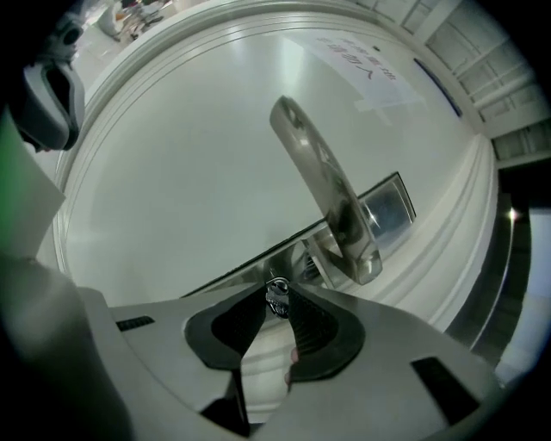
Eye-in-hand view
Point to a lever handle. Return JSON.
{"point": [331, 194]}
Can you tell how far the spot at pixel (263, 334) is from the camera? (Unit: millimeters) Return JSON.
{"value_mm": 121}
